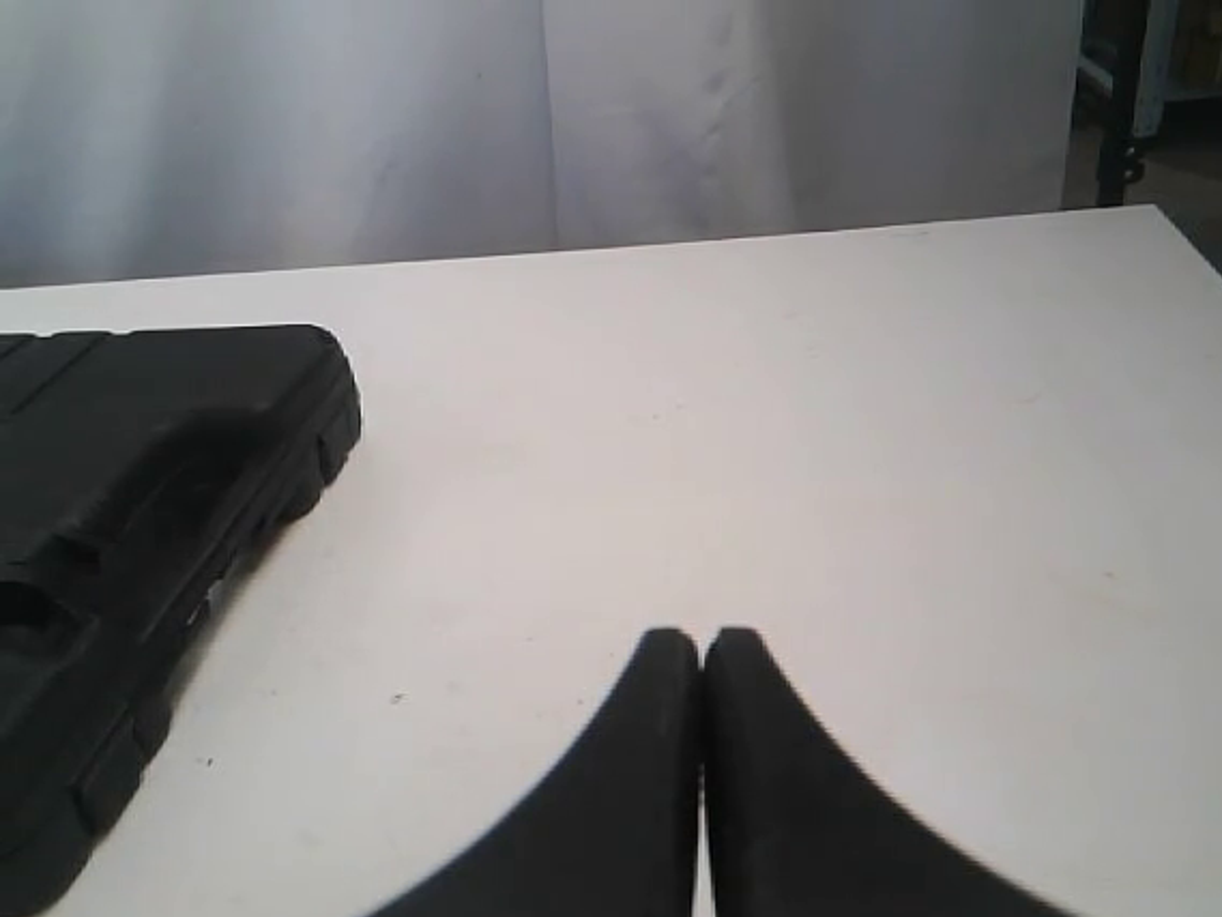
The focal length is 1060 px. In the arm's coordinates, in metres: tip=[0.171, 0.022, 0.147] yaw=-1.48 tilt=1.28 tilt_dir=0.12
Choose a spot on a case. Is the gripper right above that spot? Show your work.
Case: at (129, 540)
Spot straight below the gripper: below the image
Gap right in the image ≈ -0.207 m
Gap up in the image ≈ 0.213 m
Image right, in the arm's axes = (cos(yaw), sin(yaw)) = (cos(-1.48), sin(-1.48)) = (0.091, -0.996)
Image up, in the arm's axes = (-sin(yaw), cos(yaw)) = (0.996, 0.091)
Move = gap right · image right + gap up · image up = -0.207 · (0.091, -0.996) + 0.213 · (0.996, 0.091) = (0.193, 0.226) m
Goal = tip + move = (0.171, 0.022) + (0.193, 0.226) = (0.364, 0.248) m
Length of the move = √(0.193² + 0.226²) = 0.297 m
Lined up (within 0.02 m)? 0.297 ≥ 0.02, so no
